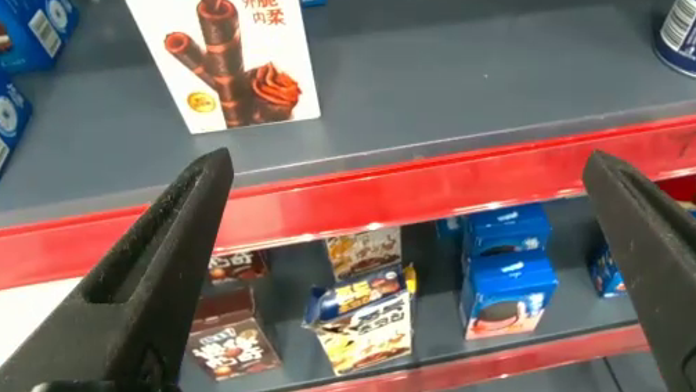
- What depth does the camera see the spot at (656, 328) at?
- 8.9 cm
- So which is further, the spot at (208, 219) or the spot at (313, 370)?
- The spot at (313, 370)
- The spot at (577, 119) and the spot at (450, 366): how much farther off is the second one?
- 32.7 cm
- Is the spot at (71, 17) or is the spot at (500, 21) the farther one from the camera?
- The spot at (71, 17)
